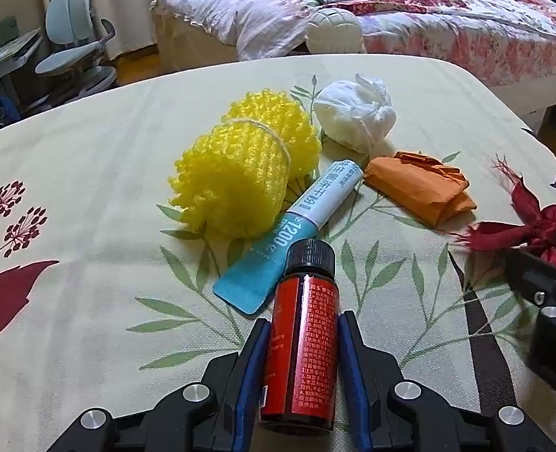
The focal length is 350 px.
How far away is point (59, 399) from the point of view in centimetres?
11.0

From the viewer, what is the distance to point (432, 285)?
138 mm

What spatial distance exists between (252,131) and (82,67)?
2384mm

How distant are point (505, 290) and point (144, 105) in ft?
0.999

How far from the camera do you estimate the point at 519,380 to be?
10.2 cm

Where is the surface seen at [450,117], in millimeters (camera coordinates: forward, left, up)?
(236, -133, 86)

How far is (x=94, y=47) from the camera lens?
1756 millimetres

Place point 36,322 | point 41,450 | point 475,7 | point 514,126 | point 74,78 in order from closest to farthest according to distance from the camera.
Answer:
point 41,450 < point 36,322 < point 514,126 < point 475,7 < point 74,78

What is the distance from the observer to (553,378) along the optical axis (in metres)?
0.064

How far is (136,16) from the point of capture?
2.172 meters

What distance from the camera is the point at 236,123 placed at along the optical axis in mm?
152

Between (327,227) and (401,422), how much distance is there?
0.108 metres

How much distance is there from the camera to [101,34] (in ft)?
6.289

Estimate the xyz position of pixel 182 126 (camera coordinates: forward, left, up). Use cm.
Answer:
(24.5, 7.2, 7.5)

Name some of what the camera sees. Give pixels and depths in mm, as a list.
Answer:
- small red bottle (303, 342): 100 mm
- white wad (356, 112): 181 mm
- teal tube (299, 224): 153 mm

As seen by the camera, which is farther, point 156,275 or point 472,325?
point 156,275

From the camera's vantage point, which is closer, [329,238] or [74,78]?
[329,238]

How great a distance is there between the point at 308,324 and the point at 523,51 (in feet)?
3.696
